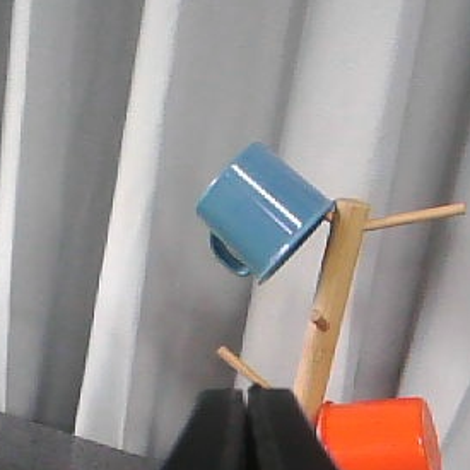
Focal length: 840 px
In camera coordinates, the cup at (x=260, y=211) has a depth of 20.8in.
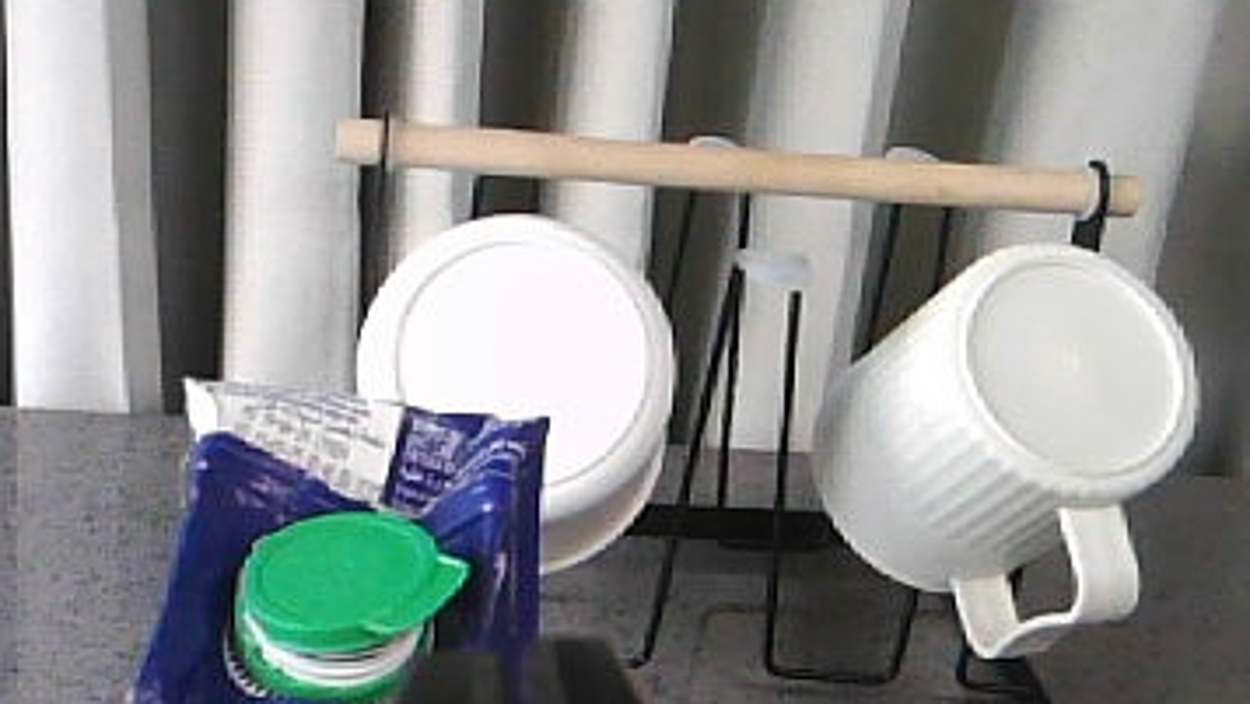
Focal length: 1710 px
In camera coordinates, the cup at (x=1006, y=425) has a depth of 17.9in.
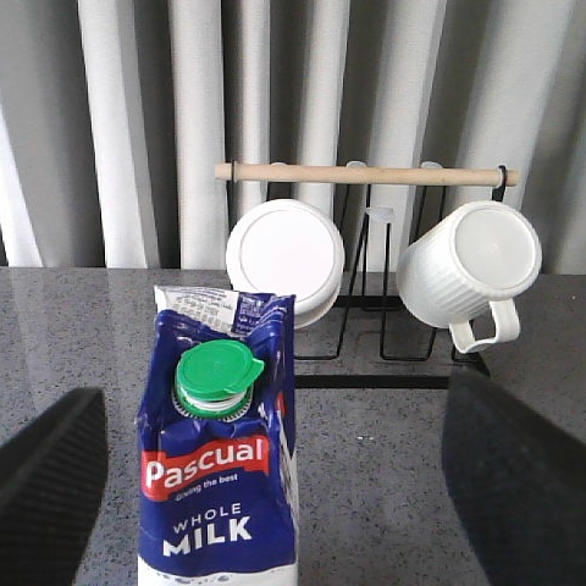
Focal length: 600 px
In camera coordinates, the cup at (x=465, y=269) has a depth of 16.6in.
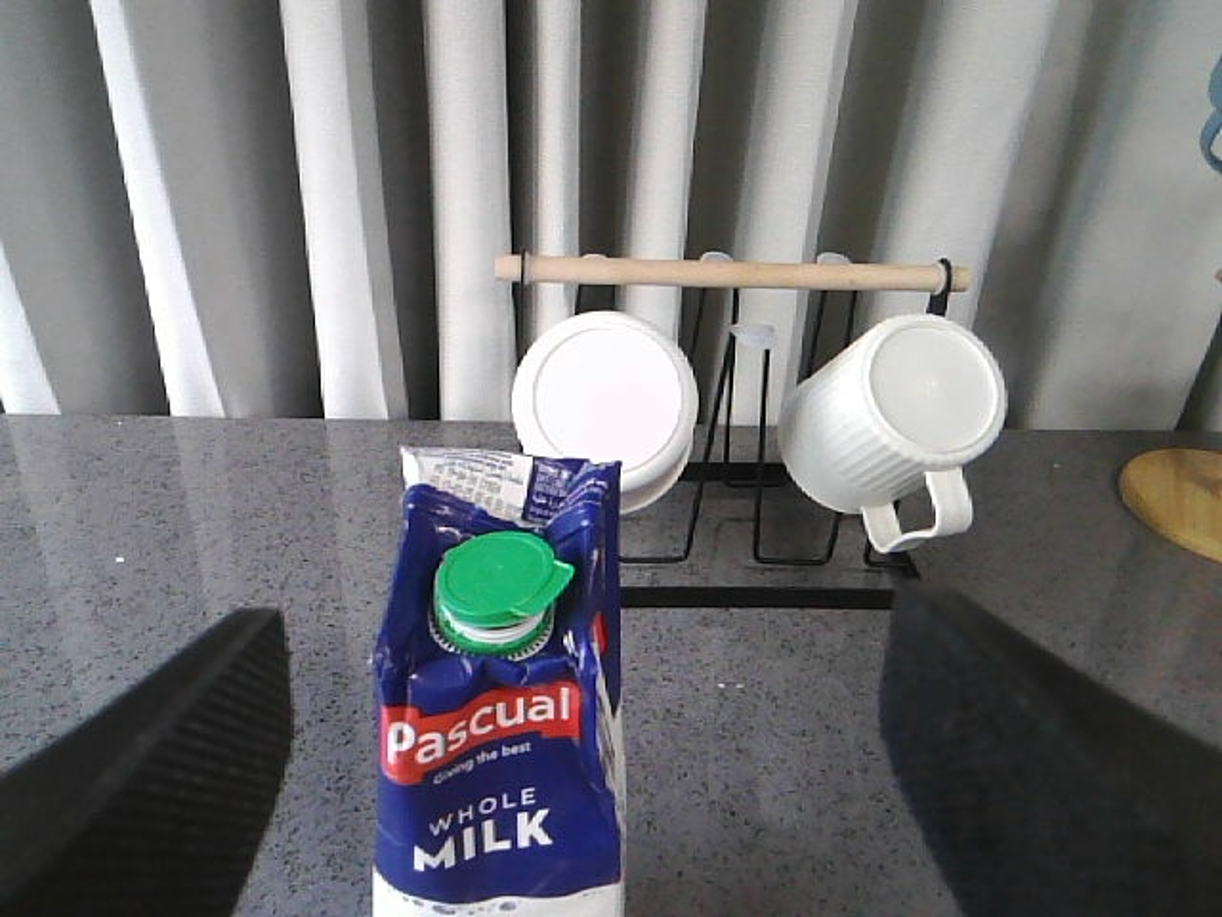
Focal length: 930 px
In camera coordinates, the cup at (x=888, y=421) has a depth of 16.7in.
